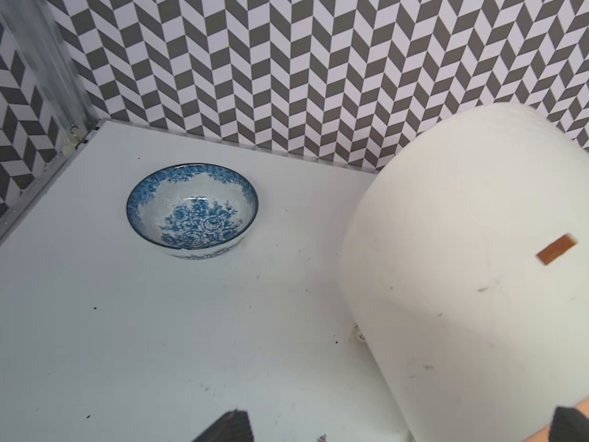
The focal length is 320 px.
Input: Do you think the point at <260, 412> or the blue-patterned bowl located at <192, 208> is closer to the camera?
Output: the point at <260, 412>
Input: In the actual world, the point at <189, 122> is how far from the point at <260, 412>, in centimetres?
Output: 41.1 centimetres
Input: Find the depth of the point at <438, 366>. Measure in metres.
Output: 0.167 metres
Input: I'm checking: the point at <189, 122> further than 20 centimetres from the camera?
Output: yes
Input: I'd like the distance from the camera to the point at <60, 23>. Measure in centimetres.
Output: 49.4 centimetres
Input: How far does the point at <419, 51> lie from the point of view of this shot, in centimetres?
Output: 41.5 centimetres
